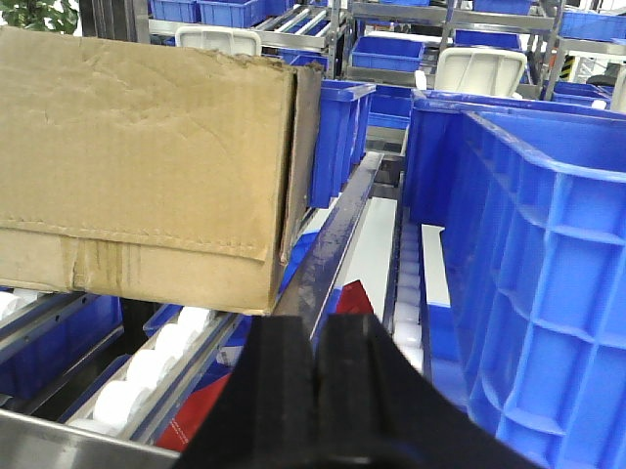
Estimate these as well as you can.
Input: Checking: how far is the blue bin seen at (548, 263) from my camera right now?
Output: 23.5 cm
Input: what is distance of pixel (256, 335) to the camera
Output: 10.3 cm
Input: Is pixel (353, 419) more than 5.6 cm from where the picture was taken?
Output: Yes
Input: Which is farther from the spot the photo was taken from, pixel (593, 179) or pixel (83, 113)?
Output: Pixel (83, 113)
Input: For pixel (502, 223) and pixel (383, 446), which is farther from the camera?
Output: Pixel (502, 223)
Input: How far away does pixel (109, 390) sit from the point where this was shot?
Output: 30.3 cm
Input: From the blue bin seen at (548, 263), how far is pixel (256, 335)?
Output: 18.2 cm
